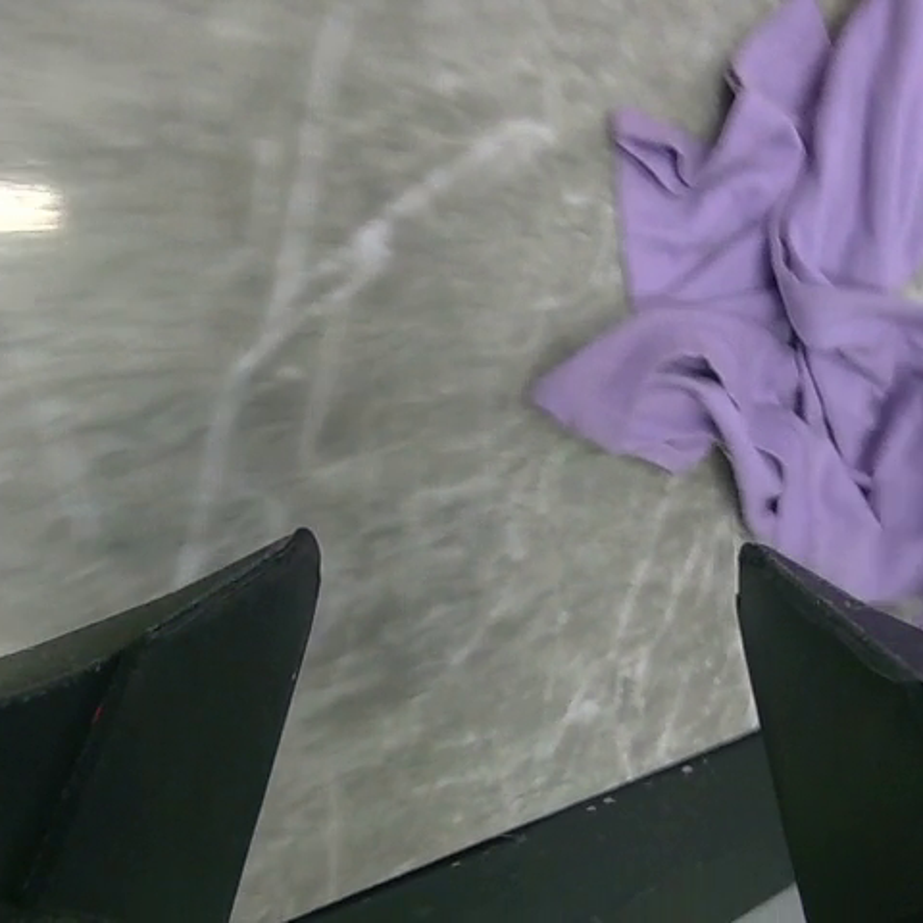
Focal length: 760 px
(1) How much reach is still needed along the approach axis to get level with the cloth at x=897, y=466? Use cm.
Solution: 17.5 cm
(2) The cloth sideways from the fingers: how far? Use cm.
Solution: right 18.6 cm
